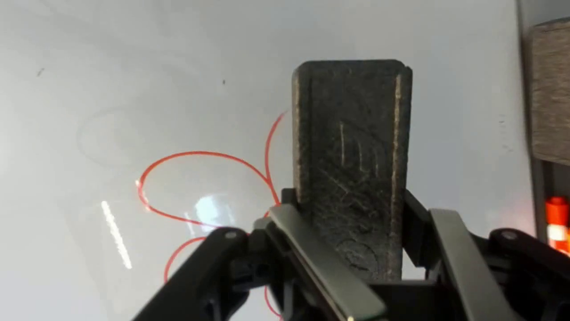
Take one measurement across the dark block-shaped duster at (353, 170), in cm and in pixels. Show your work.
True size ≈ 4.9 cm
Edge pixels: (293, 170), (406, 170)
Apparent size = 406 − 293 = 113 px
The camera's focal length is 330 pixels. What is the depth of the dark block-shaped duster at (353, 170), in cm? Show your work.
Depth = focal length × true size ÷ apparent size = 330 × 4.9 ÷ 113 = 14.3 cm
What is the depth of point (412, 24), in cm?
28.9
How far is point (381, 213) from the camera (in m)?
0.146
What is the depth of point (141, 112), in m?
0.231
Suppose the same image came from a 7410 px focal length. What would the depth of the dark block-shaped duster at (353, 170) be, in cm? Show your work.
Depth = focal length × true size ÷ apparent size = 7410 × 4.9 ÷ 113 = 321.3 cm
